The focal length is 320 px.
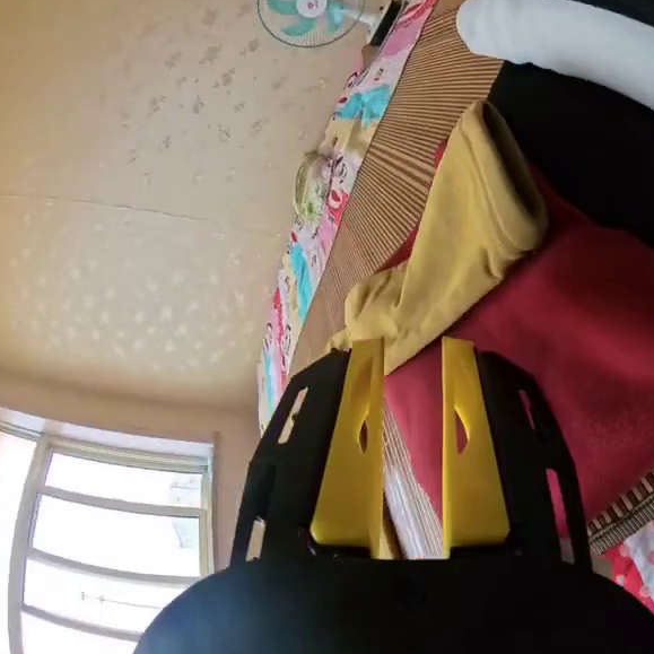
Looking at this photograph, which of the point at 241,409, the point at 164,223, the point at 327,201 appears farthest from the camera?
the point at 241,409

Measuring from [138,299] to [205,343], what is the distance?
1.779 feet

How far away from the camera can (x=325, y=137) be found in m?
1.450

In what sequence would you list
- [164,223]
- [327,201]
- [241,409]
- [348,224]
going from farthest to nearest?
[241,409] > [164,223] > [327,201] > [348,224]

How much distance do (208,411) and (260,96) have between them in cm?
218.3

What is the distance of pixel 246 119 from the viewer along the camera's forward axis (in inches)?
55.32

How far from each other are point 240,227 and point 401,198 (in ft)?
4.524

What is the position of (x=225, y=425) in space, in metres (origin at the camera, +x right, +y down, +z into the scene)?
(-0.822, 0.747, 2.399)

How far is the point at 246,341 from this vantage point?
220.6cm

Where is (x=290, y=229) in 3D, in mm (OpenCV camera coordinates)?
(-218, -549, 1786)

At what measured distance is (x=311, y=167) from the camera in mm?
1300

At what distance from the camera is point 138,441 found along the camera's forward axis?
2.169 m

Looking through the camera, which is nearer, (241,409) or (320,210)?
(320,210)

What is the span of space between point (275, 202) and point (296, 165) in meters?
0.231

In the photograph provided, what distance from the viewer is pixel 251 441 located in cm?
233.2

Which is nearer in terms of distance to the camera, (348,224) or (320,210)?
(348,224)

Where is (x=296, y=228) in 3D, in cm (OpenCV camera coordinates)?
(-17.5, -52.2, 167.8)

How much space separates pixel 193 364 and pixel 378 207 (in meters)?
2.000

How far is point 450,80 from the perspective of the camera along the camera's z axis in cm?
43.9

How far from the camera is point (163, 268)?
1.814 metres

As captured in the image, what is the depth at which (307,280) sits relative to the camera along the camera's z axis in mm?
1254

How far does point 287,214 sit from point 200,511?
81.93 inches
